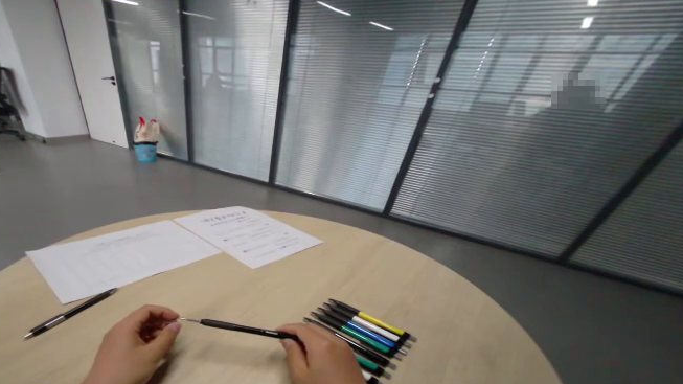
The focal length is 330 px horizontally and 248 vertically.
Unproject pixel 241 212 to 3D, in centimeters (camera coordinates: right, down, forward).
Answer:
(-26.4, 7.0, 85.2)

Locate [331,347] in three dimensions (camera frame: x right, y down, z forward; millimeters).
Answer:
(-8, 214, 326)

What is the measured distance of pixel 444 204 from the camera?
3.153m

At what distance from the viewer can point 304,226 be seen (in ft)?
2.653

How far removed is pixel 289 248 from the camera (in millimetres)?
680

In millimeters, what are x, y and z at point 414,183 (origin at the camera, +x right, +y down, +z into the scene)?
(594, -72, 3207)

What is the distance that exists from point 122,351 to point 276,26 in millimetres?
3011

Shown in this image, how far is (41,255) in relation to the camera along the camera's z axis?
49.2cm

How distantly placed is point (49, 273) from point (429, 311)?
0.642 meters

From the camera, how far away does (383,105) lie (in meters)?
7.189

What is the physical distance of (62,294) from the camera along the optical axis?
40.3cm

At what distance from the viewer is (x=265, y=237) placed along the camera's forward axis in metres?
0.708

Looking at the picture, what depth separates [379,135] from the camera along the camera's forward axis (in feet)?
20.259

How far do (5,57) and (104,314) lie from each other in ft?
17.677

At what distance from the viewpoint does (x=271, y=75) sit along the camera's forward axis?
2.947m
